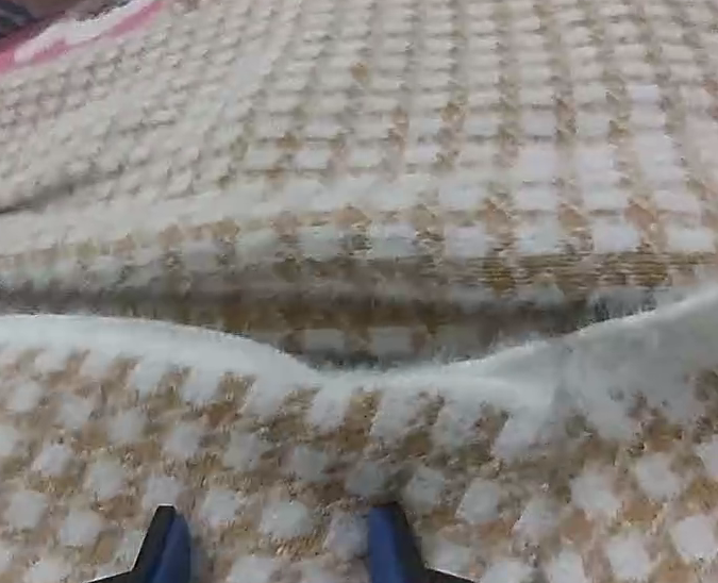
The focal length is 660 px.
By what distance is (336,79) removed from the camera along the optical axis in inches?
6.79

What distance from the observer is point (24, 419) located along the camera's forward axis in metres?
0.129

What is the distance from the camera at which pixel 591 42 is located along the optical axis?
6.30 inches

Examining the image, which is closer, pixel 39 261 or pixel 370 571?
pixel 370 571

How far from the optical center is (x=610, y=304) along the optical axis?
100mm

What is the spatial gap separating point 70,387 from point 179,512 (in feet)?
0.132

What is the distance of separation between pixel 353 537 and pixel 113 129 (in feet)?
0.552

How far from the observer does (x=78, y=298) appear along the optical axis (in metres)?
0.143

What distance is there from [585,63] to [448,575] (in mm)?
128

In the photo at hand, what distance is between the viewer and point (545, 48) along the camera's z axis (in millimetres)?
161

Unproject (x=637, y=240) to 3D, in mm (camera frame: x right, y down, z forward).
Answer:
(46, -9, 101)

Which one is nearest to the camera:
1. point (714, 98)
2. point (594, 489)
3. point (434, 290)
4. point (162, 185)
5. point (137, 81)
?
point (594, 489)

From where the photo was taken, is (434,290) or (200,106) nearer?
(434,290)

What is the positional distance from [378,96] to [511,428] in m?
0.099

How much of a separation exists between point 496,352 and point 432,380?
0.012 metres

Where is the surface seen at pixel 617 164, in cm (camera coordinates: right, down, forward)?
(5.0, -2.5, 11.8)

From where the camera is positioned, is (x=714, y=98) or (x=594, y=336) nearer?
(x=594, y=336)

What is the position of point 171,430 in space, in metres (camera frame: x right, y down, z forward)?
(-0.034, 0.025, 0.114)

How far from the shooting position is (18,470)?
0.402ft

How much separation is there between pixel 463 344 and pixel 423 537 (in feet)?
0.107

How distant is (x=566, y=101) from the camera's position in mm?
147

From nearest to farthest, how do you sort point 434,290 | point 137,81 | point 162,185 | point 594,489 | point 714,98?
point 594,489
point 434,290
point 714,98
point 162,185
point 137,81

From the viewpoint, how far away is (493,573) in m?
0.088
